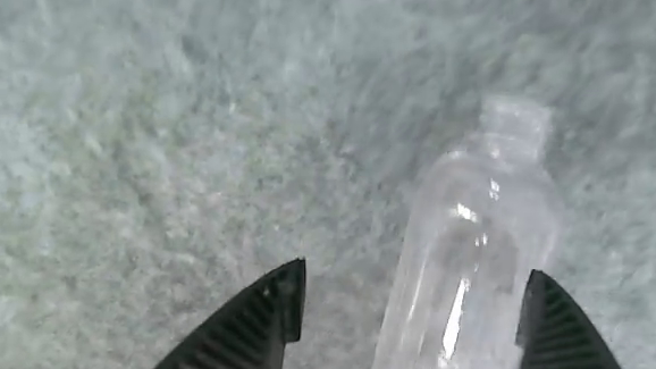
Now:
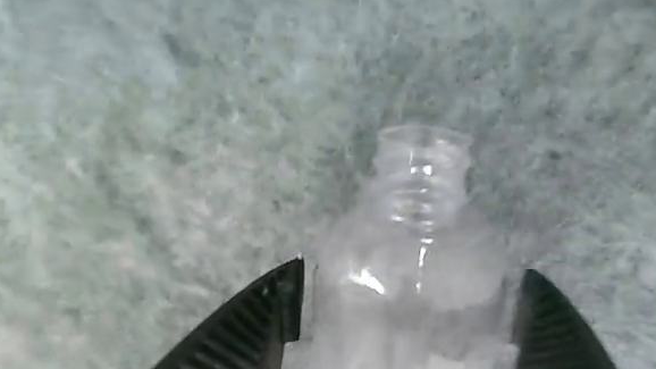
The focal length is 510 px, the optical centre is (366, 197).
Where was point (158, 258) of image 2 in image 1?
[154, 229]
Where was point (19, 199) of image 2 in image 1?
[36, 173]
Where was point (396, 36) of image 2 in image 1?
[361, 46]
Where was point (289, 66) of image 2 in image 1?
[280, 66]
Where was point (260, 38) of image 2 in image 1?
[257, 42]
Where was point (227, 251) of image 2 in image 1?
[215, 224]
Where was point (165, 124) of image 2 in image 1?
[174, 110]
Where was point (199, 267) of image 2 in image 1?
[189, 238]
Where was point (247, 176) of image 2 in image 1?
[238, 158]
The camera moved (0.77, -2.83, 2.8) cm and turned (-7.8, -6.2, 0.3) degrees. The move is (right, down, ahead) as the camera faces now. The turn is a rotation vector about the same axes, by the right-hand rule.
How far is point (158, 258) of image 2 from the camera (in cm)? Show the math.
In image 1: (154, 229)
Lens distortion: small
Corrected for the turn = (154, 229) rotated by (7.8, 6.2, -0.3) degrees = (216, 160)
Disparity in y = 160 − 258 = -98 px
Pixels from centre = 160 − 197 = -37 px
Depth = (focal length × move down − pixels from centre × move ahead) / disparity = (510 × (-2.83) − (-37) × 2.8) / (-98) = (-1443.3 − (-103.6)) / (-98) = -1339.7 / (-98) = 13.7 cm
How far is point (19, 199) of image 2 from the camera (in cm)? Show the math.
In image 1: (36, 173)
Lens distortion: small
Corrected for the turn = (36, 173) rotated by (7.8, 6.2, -0.3) degrees = (105, 108)
Disparity in y = 108 − 199 = -91 px
Pixels from centre = 108 − 197 = -89 px
Depth = (focal length × move down − pixels from centre × move ahead) / disparity = (510 × (-2.83) − (-89) × 2.8) / (-91) = (-1443.3 − (-249.2)) / (-91) = -1194.1 / (-91) = 13.1 cm
